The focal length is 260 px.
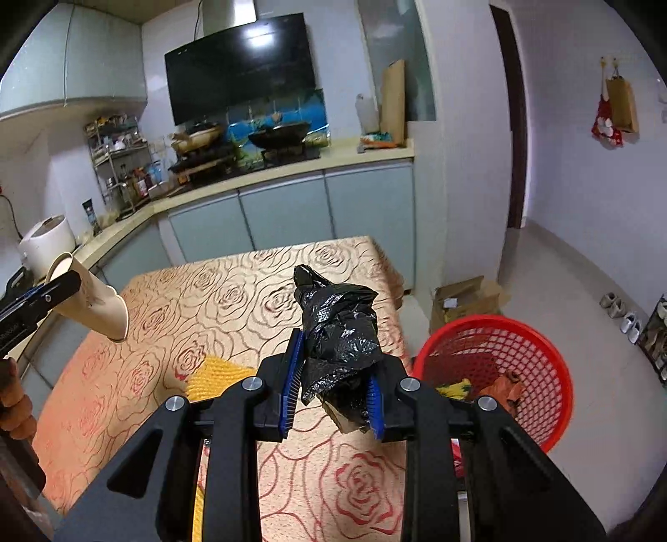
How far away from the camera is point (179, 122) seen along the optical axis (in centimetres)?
109.8

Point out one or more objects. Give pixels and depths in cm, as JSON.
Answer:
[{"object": "crumpled black bag", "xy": [340, 334], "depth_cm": 10.3}]

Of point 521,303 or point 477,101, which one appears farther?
point 521,303

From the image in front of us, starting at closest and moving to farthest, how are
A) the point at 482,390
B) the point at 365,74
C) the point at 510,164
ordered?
the point at 482,390 → the point at 510,164 → the point at 365,74

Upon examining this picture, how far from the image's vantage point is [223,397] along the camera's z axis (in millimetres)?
67

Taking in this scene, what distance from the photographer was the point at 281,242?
1.11 m

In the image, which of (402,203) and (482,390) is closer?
(482,390)

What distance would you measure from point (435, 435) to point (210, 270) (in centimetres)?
55.2

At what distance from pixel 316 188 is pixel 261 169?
256 millimetres

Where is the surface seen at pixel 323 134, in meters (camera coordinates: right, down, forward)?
(-0.045, -0.824, 1.361)

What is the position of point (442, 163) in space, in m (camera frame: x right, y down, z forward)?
(0.375, -0.373, 0.751)

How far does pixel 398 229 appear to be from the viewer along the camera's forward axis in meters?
1.14

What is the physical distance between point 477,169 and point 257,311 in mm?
838

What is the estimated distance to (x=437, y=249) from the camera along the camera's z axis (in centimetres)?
97.0

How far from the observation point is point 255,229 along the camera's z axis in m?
1.07

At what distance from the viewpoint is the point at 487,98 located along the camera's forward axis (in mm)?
600

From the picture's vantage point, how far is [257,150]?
137.5 centimetres

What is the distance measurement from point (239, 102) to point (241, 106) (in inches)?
3.13
